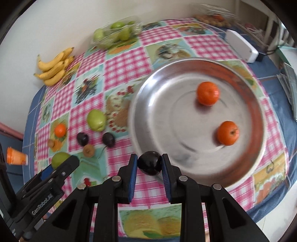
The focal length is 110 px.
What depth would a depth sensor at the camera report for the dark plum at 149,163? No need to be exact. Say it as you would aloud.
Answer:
eleven centimetres
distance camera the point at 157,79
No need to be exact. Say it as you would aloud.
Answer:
nineteen centimetres
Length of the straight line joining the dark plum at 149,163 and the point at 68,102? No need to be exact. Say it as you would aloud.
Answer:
thirty-two centimetres
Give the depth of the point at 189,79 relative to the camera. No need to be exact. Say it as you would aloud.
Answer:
twenty centimetres
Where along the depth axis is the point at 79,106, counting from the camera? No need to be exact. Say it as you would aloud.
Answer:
twenty-six centimetres
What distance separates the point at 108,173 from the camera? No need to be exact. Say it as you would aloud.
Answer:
nineteen centimetres
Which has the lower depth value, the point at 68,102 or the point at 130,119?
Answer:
the point at 130,119
